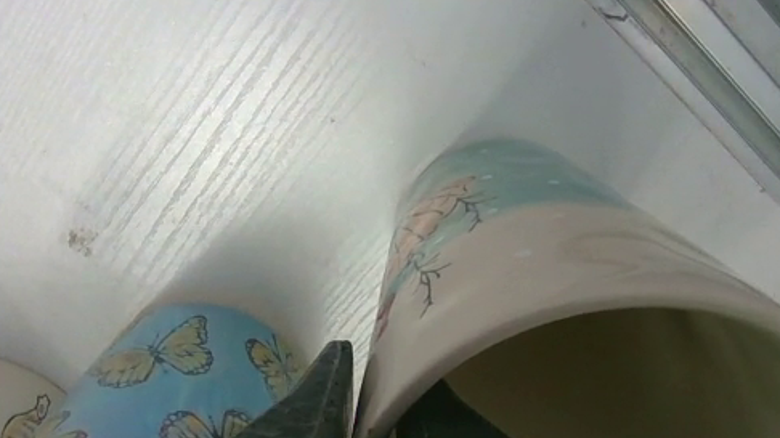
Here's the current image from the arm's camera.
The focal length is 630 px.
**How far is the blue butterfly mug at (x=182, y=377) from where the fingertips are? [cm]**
7.8 centimeters

